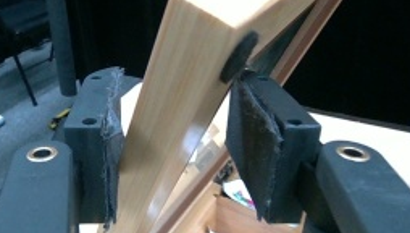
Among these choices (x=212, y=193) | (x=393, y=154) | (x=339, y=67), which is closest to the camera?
(x=212, y=193)

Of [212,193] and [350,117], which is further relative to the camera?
[350,117]

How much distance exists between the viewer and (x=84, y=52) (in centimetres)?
143.1

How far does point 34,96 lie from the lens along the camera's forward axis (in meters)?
1.877

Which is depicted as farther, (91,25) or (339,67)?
(91,25)

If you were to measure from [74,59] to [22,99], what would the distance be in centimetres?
64.1

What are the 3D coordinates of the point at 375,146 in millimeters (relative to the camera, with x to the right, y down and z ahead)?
(215, 38, 486)

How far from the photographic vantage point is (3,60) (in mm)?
2269

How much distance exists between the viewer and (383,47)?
41.93 inches

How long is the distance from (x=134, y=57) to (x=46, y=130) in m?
0.575

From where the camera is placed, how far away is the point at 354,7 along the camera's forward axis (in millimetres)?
1036

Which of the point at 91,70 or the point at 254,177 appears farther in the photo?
the point at 91,70

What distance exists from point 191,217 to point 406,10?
0.955 meters

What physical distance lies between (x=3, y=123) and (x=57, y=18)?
69.6cm

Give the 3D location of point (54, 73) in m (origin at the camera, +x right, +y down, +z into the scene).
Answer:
(-0.966, -0.274, 2.125)

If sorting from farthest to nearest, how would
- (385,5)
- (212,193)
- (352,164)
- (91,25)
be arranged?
(91,25)
(385,5)
(212,193)
(352,164)

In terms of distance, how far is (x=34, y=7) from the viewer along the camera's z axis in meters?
1.834

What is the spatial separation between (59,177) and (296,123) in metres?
0.052

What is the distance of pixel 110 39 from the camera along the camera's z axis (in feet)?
4.877

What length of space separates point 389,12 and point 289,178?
3.545 ft

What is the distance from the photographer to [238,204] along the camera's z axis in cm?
30.0

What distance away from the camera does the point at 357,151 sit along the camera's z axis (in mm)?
78

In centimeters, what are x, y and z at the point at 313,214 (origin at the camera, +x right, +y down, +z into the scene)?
(2.3, 2.1, 8.1)
